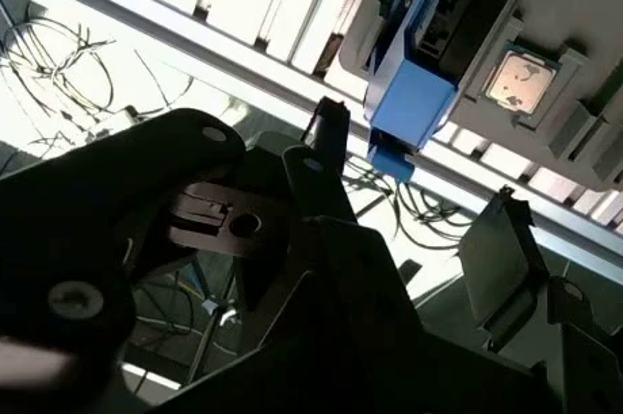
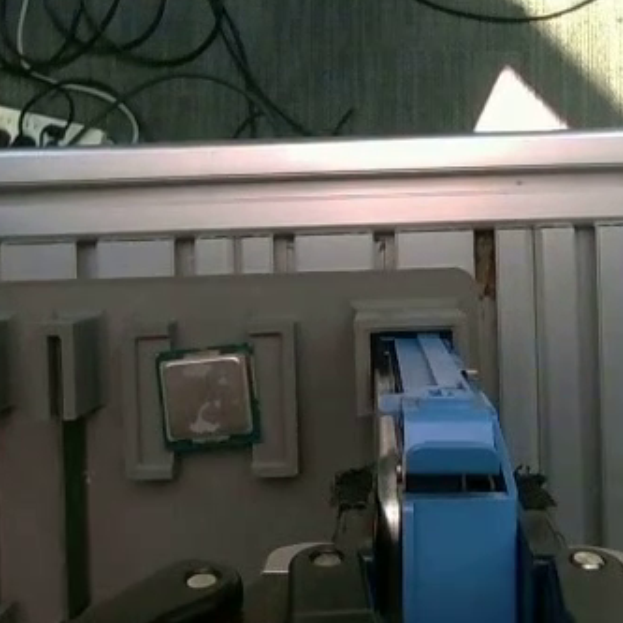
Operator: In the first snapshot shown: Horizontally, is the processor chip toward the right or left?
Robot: right
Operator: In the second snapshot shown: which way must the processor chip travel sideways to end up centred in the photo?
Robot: right
